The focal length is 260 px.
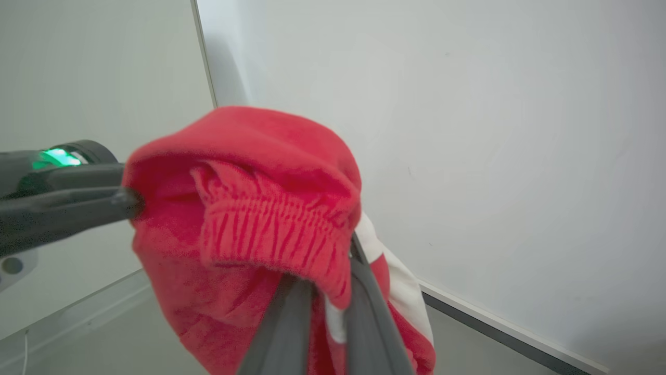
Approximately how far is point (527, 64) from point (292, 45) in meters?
0.576

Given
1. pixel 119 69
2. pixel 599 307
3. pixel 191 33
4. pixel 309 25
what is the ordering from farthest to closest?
pixel 309 25
pixel 191 33
pixel 119 69
pixel 599 307

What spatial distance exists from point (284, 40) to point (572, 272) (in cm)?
87.2

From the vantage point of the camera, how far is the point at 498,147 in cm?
44.9

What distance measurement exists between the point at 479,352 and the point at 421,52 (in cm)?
67.3

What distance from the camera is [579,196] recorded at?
390 mm

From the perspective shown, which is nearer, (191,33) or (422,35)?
(422,35)

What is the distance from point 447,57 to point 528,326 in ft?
1.926

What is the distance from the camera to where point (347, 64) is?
1.978 ft

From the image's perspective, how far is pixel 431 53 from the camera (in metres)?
0.465

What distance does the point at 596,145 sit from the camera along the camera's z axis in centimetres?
35.3

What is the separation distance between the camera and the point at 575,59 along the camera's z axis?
333 millimetres

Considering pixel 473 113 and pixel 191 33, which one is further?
pixel 191 33

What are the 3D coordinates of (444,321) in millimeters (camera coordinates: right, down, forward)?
(302, 303, 663)

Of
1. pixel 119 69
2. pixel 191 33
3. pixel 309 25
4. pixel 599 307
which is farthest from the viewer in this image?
pixel 309 25

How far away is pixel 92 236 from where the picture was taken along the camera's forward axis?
0.528 metres

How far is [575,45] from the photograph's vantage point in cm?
32.7

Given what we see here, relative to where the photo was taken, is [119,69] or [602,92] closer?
[602,92]

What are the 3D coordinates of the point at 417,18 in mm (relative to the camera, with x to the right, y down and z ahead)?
(161, -352, 458)

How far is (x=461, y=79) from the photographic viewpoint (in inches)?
17.63

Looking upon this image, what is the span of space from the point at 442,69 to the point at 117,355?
0.940 m

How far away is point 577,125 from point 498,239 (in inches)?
9.65

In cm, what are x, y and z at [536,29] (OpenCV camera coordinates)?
(30.3, -26.2, 35.0)
